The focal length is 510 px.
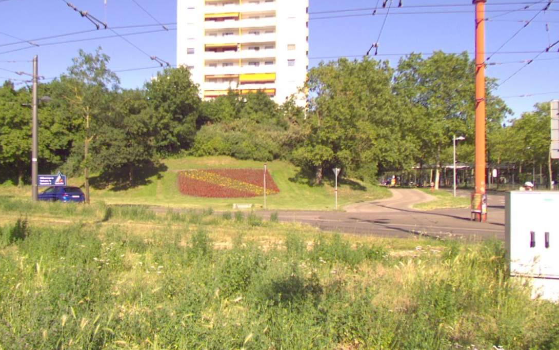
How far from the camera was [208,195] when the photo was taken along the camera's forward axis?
4315cm

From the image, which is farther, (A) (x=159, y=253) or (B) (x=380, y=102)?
(B) (x=380, y=102)

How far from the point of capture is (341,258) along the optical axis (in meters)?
9.04

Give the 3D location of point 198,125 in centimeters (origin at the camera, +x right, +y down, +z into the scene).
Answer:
(-926, -540, 5728)

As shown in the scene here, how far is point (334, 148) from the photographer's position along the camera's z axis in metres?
54.6

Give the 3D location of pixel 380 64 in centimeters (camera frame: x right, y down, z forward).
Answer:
(1447, -1578, 7783)

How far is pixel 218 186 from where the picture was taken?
4601cm

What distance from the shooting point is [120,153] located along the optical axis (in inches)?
1644

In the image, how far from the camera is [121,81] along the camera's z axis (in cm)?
2436

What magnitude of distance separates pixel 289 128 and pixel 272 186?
13.9 m

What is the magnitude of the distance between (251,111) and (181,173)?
1708cm

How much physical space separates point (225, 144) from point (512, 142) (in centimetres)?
5136

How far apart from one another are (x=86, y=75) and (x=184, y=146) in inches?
1163

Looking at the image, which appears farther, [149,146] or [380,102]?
[380,102]

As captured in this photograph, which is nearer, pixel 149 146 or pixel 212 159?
pixel 149 146

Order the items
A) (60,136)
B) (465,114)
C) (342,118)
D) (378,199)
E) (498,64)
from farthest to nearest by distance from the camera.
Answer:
(465,114) > (60,136) > (378,199) > (342,118) > (498,64)

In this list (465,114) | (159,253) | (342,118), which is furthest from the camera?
(465,114)

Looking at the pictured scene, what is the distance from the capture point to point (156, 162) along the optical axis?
150 ft

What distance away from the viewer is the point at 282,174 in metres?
50.8

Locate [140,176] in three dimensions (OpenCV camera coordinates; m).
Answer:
(-13.58, 0.18, 48.81)

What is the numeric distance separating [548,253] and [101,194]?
4272cm

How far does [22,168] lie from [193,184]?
92.3ft

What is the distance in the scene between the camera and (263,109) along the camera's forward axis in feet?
207
